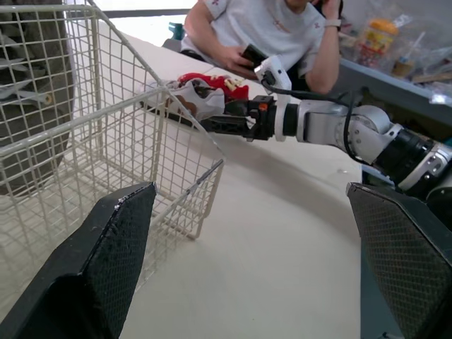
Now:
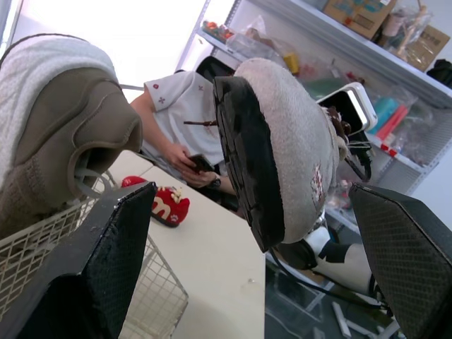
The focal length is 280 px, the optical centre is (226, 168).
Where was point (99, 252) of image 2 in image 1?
on the gripper
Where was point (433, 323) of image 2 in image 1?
on the gripper
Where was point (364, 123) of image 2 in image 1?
out of view
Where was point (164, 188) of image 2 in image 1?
[216, 76]
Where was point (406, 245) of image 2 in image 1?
on the gripper
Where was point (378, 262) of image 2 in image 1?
on the gripper
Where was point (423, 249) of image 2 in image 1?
on the gripper
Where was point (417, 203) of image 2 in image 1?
on the gripper
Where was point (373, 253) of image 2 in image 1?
on the gripper
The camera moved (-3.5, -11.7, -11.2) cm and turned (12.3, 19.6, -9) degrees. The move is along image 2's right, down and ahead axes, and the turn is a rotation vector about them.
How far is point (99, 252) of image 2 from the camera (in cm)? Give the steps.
Match in image 1: it moves with the camera, so can't triangulate
Depth ≈ 6.0 cm
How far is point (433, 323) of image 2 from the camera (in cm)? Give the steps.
Match in image 1: it moves with the camera, so can't triangulate
Depth ≈ 6.3 cm
